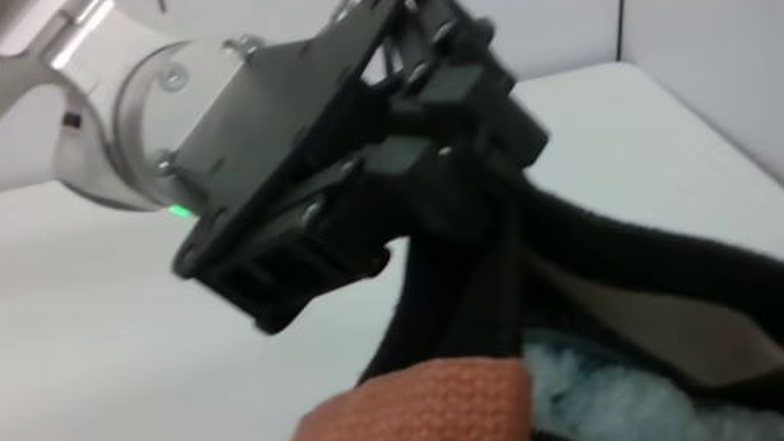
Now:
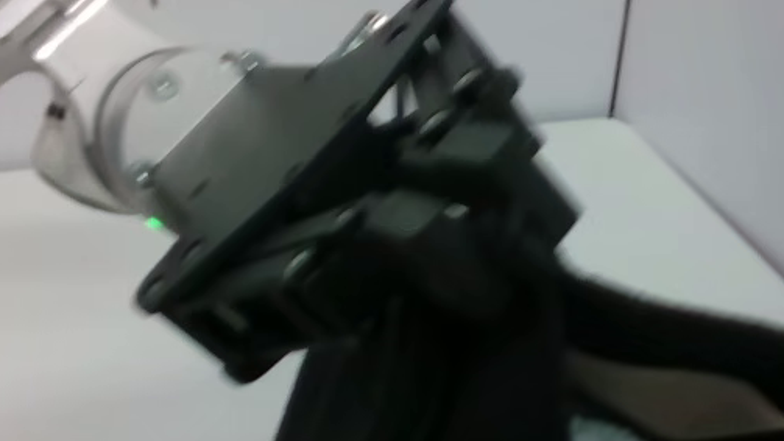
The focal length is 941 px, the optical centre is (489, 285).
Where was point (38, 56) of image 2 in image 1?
[55, 65]
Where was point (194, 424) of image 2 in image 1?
[244, 402]
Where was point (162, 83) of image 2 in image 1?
[172, 75]
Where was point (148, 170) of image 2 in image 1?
[168, 158]
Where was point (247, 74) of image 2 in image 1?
[247, 57]
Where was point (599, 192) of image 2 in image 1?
[607, 136]
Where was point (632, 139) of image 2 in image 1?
[640, 80]
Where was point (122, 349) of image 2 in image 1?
[168, 338]
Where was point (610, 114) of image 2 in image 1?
[617, 58]
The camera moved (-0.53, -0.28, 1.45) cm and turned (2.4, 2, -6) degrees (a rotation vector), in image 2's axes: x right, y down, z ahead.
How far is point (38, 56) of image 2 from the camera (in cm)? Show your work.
Match in image 1: (55, 65)
Lens distortion: small
Corrected for the turn = (55, 65) rotated by (-2.4, -2, 6) degrees = (43, 57)
Disparity in x = 43 - 38 = 5 px, too small to triangulate
Depth by eye: about 26.6 cm
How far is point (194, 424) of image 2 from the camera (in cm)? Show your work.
Match in image 1: (244, 402)
Lens distortion: small
Corrected for the turn = (244, 402) rotated by (-2.4, -2, 6) degrees = (194, 415)
Disparity in y = 415 - 424 = -9 px, too small to triangulate
Depth by eye: about 53.8 cm
